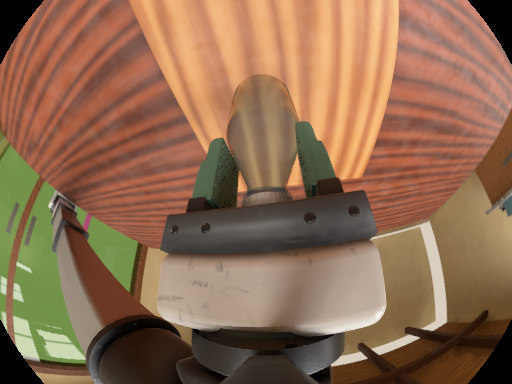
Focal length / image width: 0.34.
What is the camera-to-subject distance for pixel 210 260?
0.06 meters

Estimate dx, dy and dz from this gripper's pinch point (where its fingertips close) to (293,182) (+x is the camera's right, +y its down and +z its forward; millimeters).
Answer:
(82, 11, 269)

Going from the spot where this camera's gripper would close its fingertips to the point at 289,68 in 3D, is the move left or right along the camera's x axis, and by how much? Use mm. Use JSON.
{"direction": "right", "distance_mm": 38}

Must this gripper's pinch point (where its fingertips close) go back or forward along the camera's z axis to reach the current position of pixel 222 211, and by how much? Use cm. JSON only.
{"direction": "back", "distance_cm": 5.4}

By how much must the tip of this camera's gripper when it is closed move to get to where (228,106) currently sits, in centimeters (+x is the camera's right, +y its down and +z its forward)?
(-4.7, -9.6, 10.9)

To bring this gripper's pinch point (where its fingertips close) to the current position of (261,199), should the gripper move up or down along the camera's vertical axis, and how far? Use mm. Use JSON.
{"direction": "down", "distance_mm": 37}

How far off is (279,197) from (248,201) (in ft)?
0.06

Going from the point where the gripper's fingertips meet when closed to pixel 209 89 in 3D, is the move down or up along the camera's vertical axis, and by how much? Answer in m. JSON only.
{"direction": "up", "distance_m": 0.113}

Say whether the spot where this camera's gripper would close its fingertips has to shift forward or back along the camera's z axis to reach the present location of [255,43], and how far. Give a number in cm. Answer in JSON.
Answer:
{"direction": "forward", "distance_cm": 2.9}

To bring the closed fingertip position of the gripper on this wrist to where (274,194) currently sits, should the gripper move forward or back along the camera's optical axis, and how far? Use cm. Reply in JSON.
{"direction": "back", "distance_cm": 3.5}

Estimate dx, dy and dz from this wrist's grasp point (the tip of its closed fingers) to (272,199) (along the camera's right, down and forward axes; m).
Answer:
(0.003, 0.037, -0.036)

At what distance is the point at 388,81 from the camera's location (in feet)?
0.56

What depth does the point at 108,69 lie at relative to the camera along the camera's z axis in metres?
0.15

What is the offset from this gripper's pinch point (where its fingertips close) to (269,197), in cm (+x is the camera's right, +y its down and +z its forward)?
(0.1, 3.6, -3.6)

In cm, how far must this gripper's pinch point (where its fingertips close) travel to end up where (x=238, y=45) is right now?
15.3

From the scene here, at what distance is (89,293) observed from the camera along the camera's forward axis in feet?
0.25

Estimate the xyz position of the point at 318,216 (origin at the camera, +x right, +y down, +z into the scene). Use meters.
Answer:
(0.023, 0.009, 0.061)

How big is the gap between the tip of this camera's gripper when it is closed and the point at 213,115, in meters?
0.17
